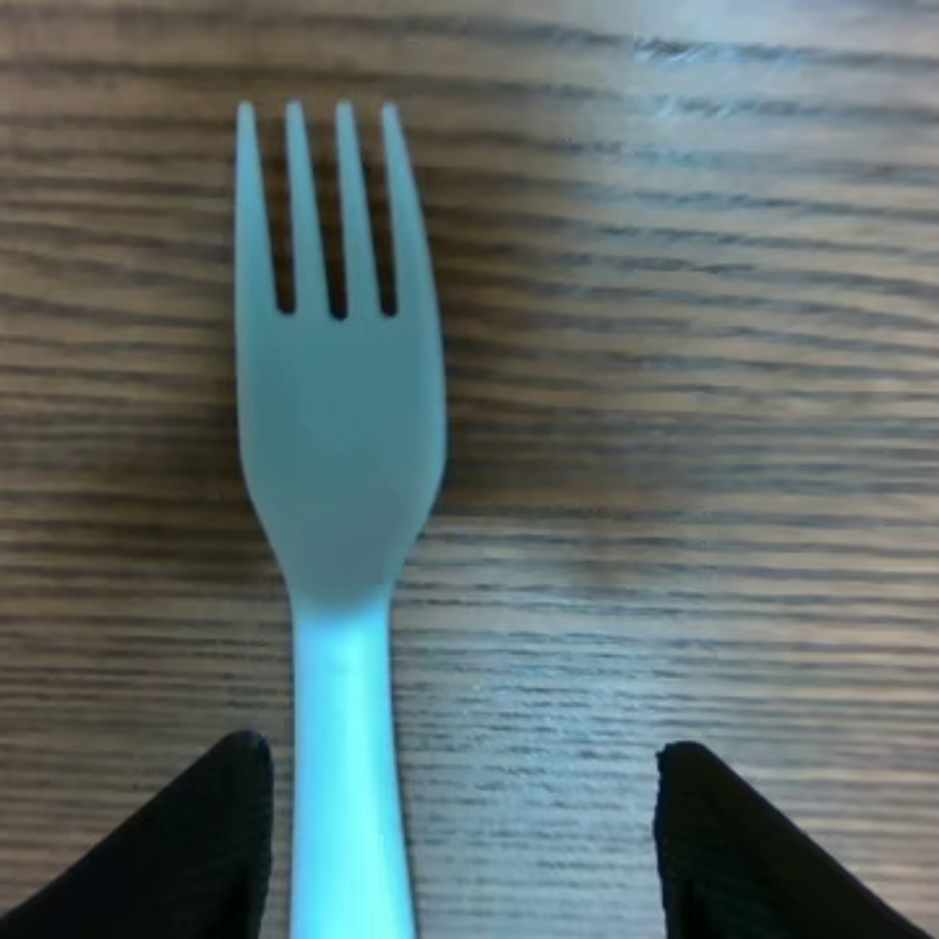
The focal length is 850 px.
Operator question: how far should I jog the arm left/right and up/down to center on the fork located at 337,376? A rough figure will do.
2 centimeters left, 4 centimeters up.
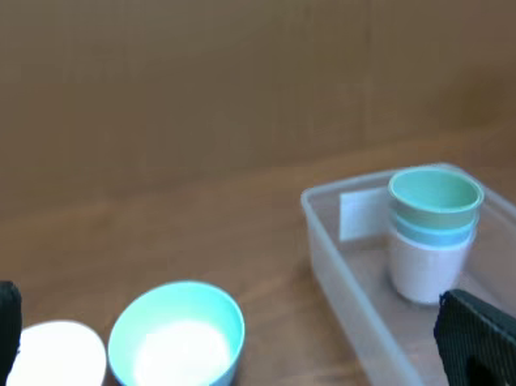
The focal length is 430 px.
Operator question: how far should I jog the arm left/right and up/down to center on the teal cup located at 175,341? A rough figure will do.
5 centimeters left, 28 centimeters down.
